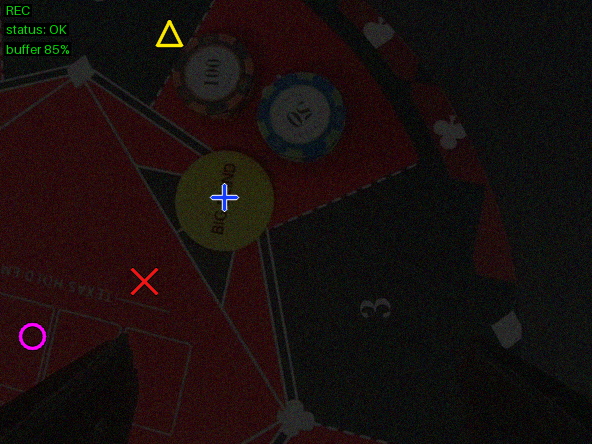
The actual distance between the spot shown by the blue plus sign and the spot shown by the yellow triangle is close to 3.6 inches.
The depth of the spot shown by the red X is 8.3 inches.
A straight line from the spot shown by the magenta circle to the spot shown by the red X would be 2.6 inches long.
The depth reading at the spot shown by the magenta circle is 8.5 inches.
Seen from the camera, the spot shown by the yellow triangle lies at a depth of 8.5 inches.
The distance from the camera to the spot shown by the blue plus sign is 8.1 inches.
